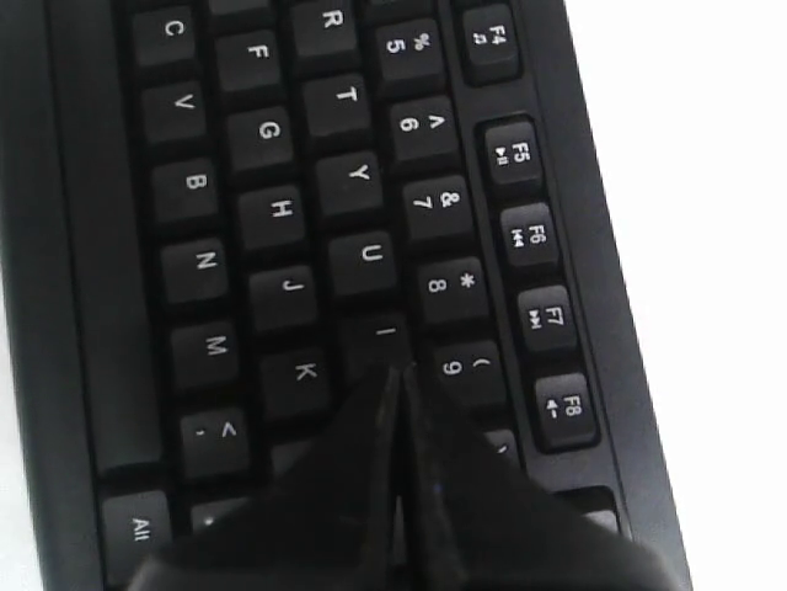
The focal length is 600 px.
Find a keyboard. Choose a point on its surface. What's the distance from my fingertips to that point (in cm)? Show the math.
Where the fingertips would meet: at (400, 442), depth: about 12.0 cm
Keyboard: at (321, 191), depth: about 13.7 cm
Forward = object depth - fingertip depth = 13.7 - 12.0 = 1.7 cm
Right of the fingertips: about -1.8 cm
Down from the fingertips: about -5.2 cm
Distance = sqrt(forward^2 + right^2 + down^2) = sqrt(1.7^2 + (-1.8)^2 + (-5.2)^2) = 5.8 cm
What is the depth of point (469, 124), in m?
0.141
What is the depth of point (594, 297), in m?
0.135
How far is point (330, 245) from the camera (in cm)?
13.4
